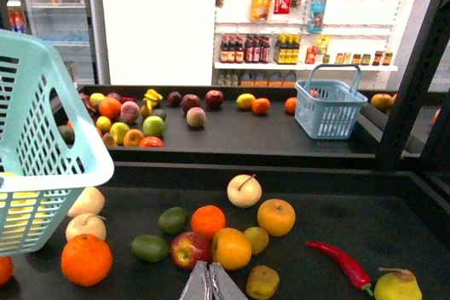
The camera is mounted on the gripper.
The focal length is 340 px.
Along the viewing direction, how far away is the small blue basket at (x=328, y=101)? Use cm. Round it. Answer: 132
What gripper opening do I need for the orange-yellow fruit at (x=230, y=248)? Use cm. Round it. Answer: 8
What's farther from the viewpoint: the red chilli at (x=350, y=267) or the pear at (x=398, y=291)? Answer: red chilli
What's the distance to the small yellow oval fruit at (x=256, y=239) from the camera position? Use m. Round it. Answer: 0.74
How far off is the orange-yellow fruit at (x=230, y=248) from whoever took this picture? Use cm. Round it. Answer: 68
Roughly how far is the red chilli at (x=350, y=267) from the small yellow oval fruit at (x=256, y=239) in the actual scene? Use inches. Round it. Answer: 8
